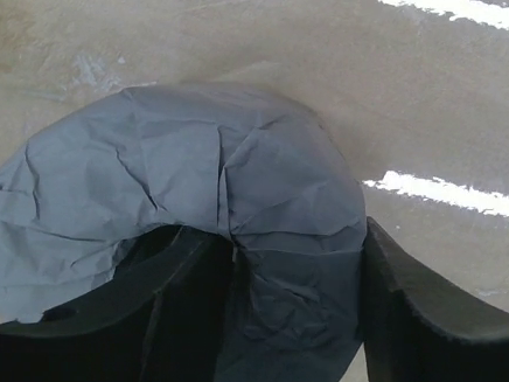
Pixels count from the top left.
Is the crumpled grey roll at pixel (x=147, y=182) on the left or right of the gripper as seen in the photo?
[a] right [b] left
b
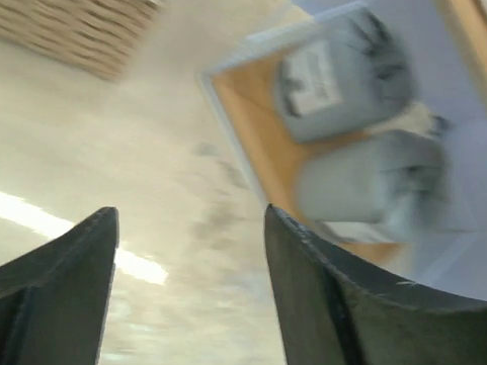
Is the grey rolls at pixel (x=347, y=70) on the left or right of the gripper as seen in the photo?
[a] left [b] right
b
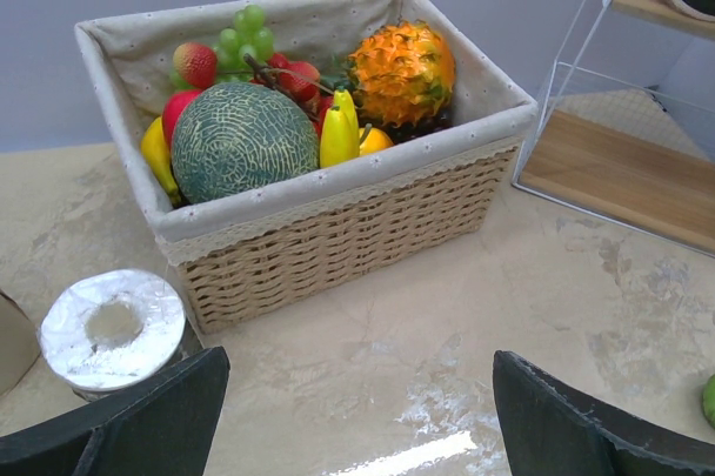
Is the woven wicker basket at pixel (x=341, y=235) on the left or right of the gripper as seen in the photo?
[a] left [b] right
a
